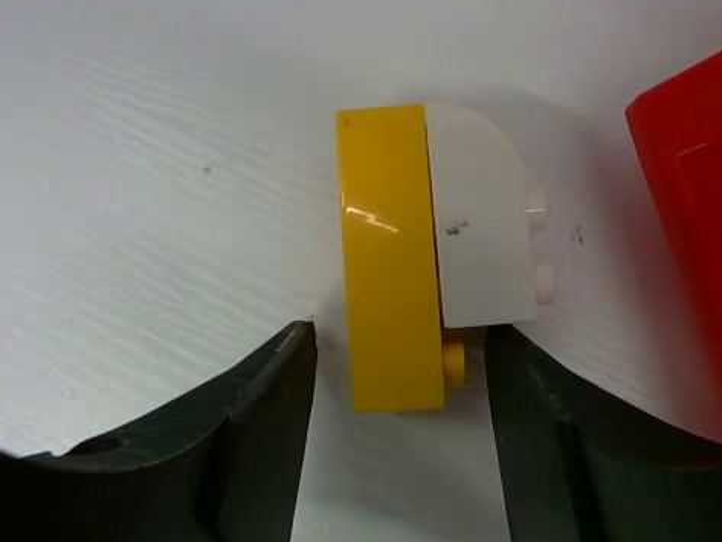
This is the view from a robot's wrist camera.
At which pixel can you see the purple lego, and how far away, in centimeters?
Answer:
can't see any purple lego
